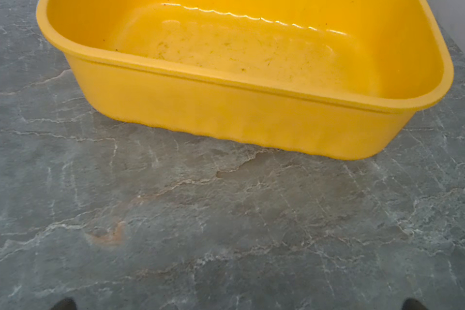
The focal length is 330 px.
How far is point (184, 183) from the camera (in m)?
0.197
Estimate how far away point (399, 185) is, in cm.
21.0
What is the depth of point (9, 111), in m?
0.217
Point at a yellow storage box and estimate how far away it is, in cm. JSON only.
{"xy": [225, 37], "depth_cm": 29.0}
